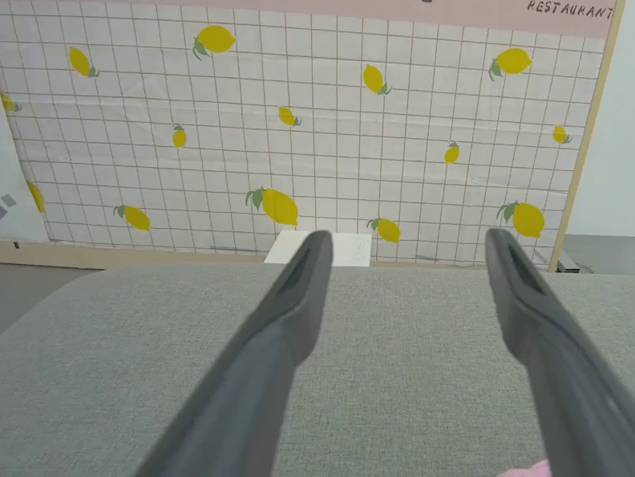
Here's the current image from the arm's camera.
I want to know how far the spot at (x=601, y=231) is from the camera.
The camera is 103.8 cm from the spot at (x=601, y=231).
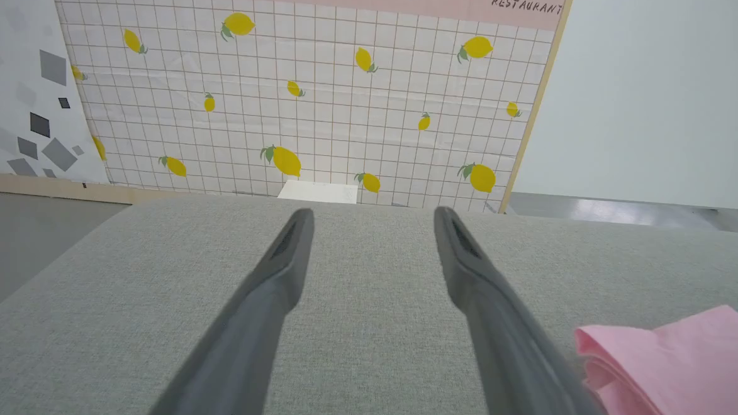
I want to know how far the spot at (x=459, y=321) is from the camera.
The camera is 26.2 cm from the spot at (x=459, y=321).
